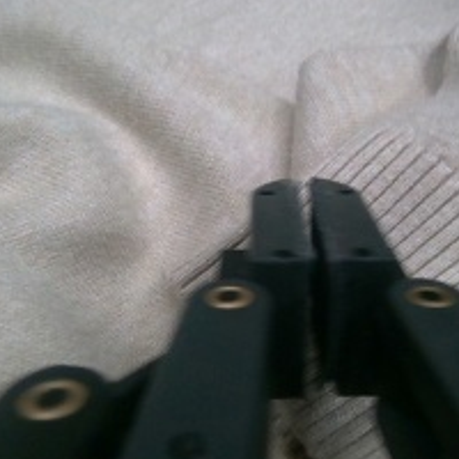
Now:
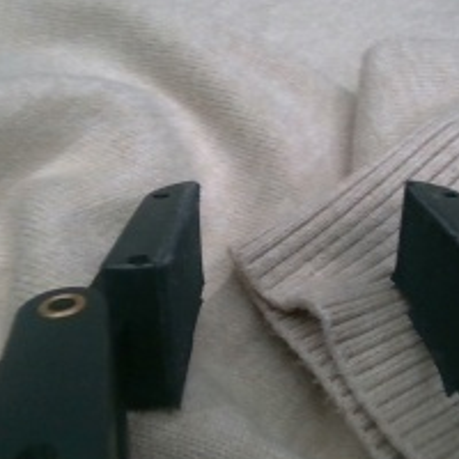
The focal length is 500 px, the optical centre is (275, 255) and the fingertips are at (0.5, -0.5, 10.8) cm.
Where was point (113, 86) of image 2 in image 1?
[44, 111]
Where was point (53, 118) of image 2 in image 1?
out of view
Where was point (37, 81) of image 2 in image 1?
out of view
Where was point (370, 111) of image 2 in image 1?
[306, 124]
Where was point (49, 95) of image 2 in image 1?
out of view
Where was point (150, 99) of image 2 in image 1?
[85, 123]
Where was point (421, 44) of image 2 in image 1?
[356, 53]
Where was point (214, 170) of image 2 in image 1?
[154, 192]
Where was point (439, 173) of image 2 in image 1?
[369, 184]
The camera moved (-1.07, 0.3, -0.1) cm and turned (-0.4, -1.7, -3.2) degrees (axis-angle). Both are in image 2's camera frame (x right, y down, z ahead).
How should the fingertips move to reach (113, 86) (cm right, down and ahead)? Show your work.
In image 1: (44, 111)
Lens distortion: small
Corrected for the turn = (44, 111) rotated by (0.4, 1.7, 3.2) degrees = (70, 97)
Parallax in x = 70 - 113 = -43 px
Pixels from centre = 70 - 275 = -205 px
Depth = (focal length · move right - pixels from centre · move ahead) / parallax = (500 · (-1.07) - (-205) · (-0.1)) / (-43) = (-535 - 20.5) / (-43) = -555.5 / (-43) = 12.9 cm
Right of the camera = (x - centre x) · depth / focal length = (113 - 275) · 12.9 / 500 = -4.2 cm
Down from the camera = (y - centre y) · depth / focal length = (86 - 255) · 12.9 / 500 = -4.4 cm
Offset = (right, down, depth) - fingertips = (-4.2, -4.4, 12.9) - (0.5, -0.5, 10.8) = (-4.7, -3.9, 2.1) cm
If I closed now, would that point be between the fingertips? no
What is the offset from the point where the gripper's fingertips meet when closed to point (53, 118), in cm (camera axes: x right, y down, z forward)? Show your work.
In image 1: out of view, so can't triangulate
Estimated depth ≈ 11.6 cm
Right of the camera = (x - centre x) · depth / focal length = (53 - 275) · 11.6 / 500 = -5.2 cm
Down from the camera = (y - centre y) · depth / focal length = (118 - 255) · 11.6 / 500 = -3.2 cm
Offset = (right, down, depth) - fingertips = (-5.2, -3.2, 11.6) - (0.5, -0.5, 10.8) = (-5.7, -2.7, 0.8) cm
If I closed now, would that point be between the fingertips? no
